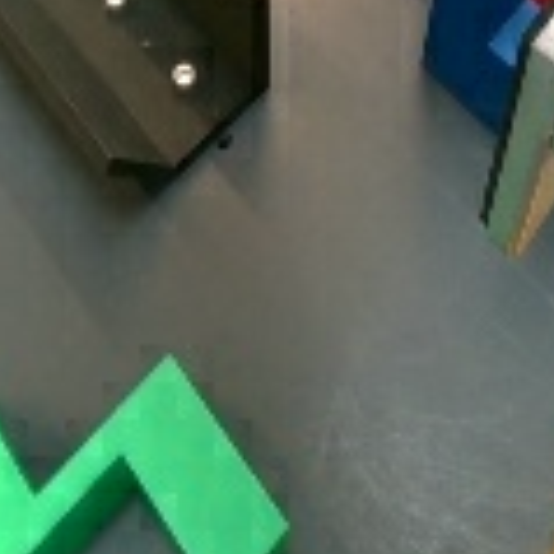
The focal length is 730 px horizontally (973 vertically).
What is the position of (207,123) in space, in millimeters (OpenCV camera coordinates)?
(-31, -51, 320)

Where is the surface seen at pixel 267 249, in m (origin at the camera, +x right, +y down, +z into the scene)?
(-0.004, -0.009, 0.305)

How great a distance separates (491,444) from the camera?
0.275 metres

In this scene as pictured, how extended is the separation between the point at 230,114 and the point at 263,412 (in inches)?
4.07

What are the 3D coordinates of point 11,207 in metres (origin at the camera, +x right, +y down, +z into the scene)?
(-0.112, -0.023, 0.313)

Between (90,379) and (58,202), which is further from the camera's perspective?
(58,202)

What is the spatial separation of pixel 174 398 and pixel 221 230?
74mm

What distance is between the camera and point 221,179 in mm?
317

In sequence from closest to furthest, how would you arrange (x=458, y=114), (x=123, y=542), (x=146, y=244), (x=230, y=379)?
1. (x=123, y=542)
2. (x=230, y=379)
3. (x=146, y=244)
4. (x=458, y=114)

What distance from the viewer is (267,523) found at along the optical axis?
0.236m

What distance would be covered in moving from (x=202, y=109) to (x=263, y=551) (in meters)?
0.153

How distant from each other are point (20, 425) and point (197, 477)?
80 millimetres

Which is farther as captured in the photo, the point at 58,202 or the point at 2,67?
the point at 2,67

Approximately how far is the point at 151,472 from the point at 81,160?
0.125m

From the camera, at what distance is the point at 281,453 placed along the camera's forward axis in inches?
10.83

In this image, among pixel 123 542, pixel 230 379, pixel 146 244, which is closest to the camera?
pixel 123 542

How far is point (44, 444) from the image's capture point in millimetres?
277

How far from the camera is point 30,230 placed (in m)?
0.309

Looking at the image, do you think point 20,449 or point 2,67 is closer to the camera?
point 20,449

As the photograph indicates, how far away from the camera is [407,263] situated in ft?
0.991

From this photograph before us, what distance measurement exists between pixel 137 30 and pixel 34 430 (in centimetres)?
14.5

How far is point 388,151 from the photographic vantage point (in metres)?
0.322

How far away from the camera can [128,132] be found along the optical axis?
304 mm
